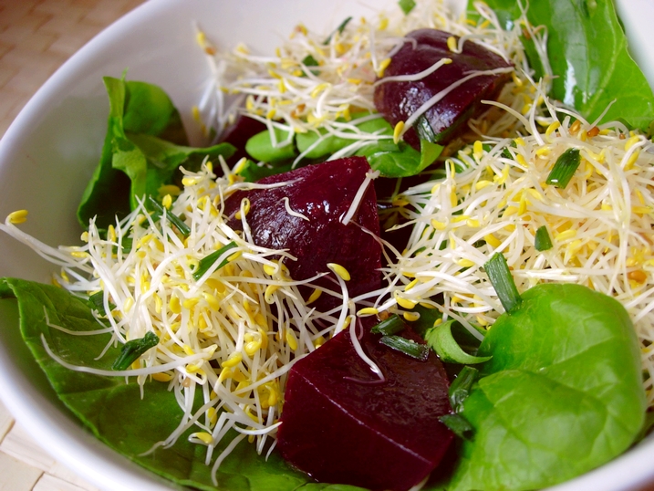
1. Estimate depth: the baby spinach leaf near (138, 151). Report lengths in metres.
0.230
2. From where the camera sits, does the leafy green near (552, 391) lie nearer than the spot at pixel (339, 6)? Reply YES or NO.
YES
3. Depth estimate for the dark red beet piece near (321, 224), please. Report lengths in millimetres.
196
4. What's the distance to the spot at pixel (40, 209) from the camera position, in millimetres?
219
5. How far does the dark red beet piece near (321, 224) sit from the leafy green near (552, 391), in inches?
2.5
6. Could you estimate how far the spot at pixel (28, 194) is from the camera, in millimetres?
215
